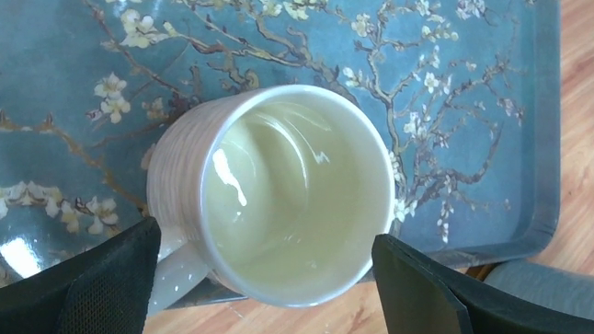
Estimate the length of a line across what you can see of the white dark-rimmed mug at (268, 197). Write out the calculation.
Real span ~ 8.4 cm
Edges: (263, 89), (274, 305)
Span in pixels = sqrt((274 - 263)**2 + (305 - 89)**2) = 216 px
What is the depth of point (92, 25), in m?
0.201
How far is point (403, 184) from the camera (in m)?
0.293
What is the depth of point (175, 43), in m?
0.219
